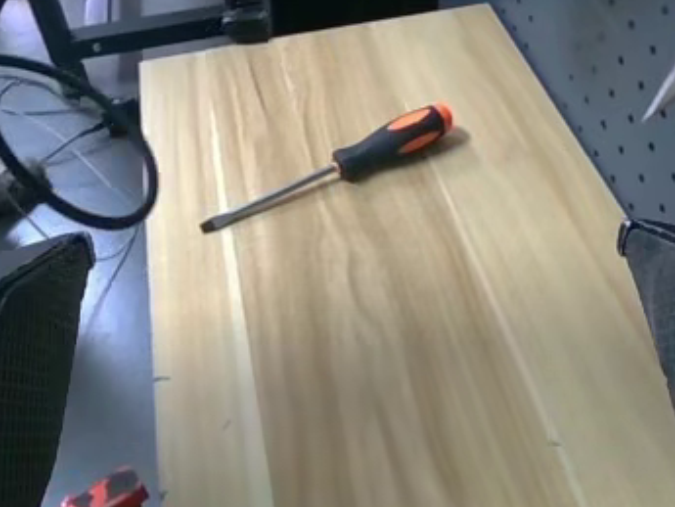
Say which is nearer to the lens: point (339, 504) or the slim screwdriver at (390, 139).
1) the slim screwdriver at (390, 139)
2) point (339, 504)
2) point (339, 504)
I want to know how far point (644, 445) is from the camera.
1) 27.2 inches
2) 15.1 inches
2) 15.1 inches
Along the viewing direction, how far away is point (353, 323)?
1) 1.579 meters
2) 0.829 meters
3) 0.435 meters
3) 0.435 meters
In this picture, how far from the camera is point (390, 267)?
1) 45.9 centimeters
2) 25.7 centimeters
1) 45.9 centimeters
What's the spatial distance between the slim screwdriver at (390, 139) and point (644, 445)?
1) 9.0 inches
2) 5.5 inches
1) 9.0 inches
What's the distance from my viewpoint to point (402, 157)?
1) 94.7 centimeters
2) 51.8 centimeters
2) 51.8 centimeters
